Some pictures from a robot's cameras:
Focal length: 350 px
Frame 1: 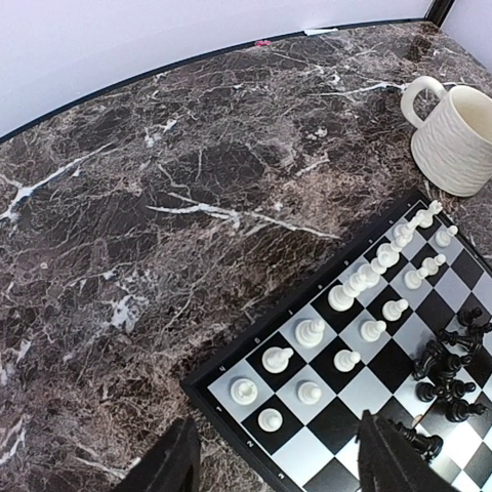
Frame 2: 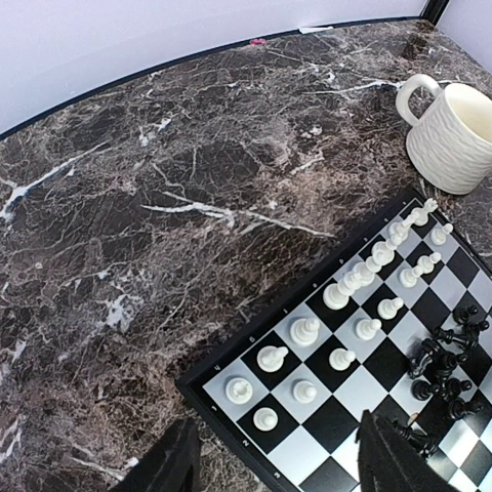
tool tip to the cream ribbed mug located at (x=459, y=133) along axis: 249 mm
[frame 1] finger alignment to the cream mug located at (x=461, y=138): right by 180 mm, up by 63 mm
